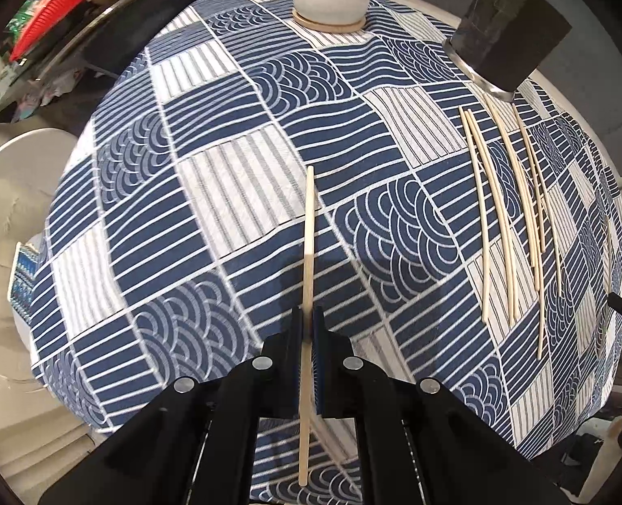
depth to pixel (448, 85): 16 cm.
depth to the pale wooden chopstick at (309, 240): 13 cm.
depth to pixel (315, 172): 14 cm.
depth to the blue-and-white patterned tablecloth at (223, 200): 13 cm.
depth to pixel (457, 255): 14 cm.
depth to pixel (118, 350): 11 cm.
